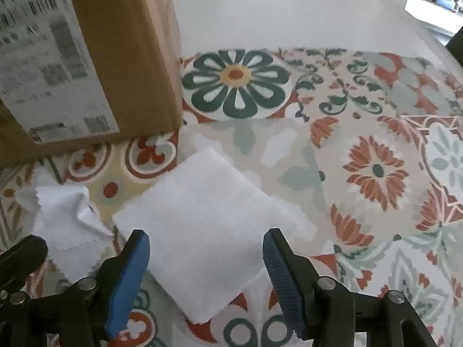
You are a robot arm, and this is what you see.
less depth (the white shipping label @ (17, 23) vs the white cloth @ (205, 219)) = The white shipping label.
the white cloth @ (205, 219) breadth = 7.8 cm.
